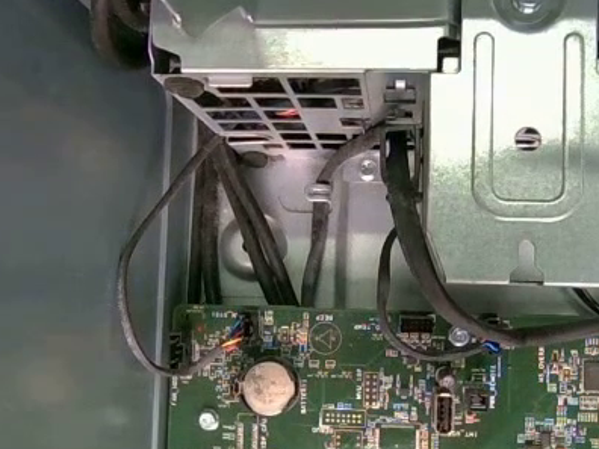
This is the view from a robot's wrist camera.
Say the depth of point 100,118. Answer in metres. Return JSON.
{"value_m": 0.187}
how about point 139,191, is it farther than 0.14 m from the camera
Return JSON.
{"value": true}
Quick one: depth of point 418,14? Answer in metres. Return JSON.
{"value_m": 0.151}
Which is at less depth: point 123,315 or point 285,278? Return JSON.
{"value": "point 123,315"}
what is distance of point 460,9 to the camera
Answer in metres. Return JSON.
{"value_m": 0.151}
